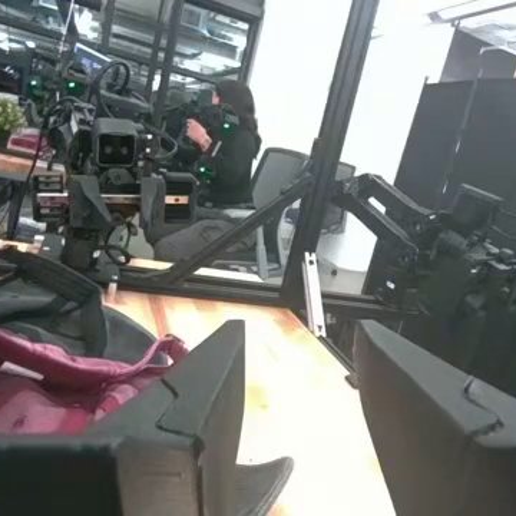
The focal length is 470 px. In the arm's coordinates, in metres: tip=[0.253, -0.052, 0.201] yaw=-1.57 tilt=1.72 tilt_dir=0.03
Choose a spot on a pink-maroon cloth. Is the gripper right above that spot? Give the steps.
Pink-maroon cloth: at (7, 386)
Going straight down, the gripper lands: below the image
Gap right in the image ~ -0.175 m
Gap up in the image ~ 0.217 m
Image right, in the arm's axes = (cos(yaw), sin(yaw)) = (cos(-1.57), sin(-1.57)) = (0.001, -1.000)
Image up, in the arm's axes = (-sin(yaw), cos(yaw)) = (1.000, 0.001)
Move = gap right * image right + gap up * image up = -0.175 * (0.001, -1.000) + 0.217 * (1.000, 0.001) = (0.217, 0.175) m
Target = tip + move = (0.253, -0.052) + (0.217, 0.175) = (0.470, 0.123) m
Length of the move = sqrt(0.217**2 + 0.175**2) = 0.279 m
Lined up (within 0.02 m)? 0.279 >= 0.02, so no
